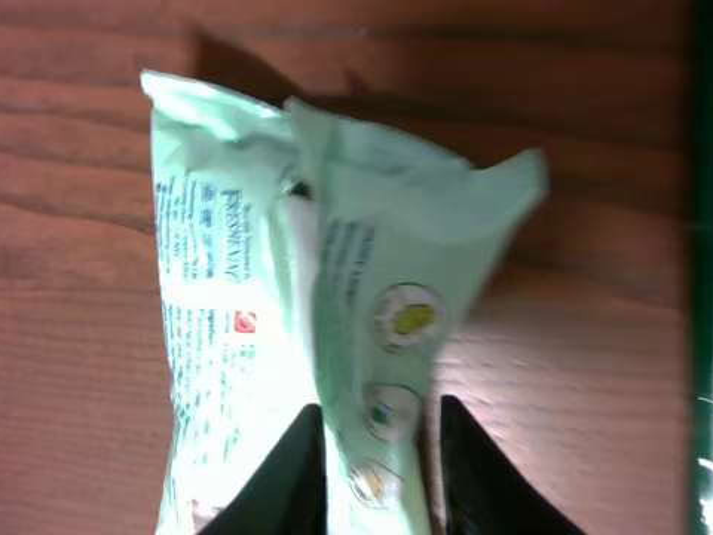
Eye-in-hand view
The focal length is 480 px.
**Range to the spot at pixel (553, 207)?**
10.7 centimetres

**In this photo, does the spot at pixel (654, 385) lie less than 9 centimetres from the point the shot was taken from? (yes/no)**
no

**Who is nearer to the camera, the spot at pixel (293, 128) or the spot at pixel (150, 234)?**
the spot at pixel (293, 128)

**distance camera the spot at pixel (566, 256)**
10.9 centimetres

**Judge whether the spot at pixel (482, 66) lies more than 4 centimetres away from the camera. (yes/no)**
yes

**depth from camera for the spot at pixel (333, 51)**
11.0 centimetres

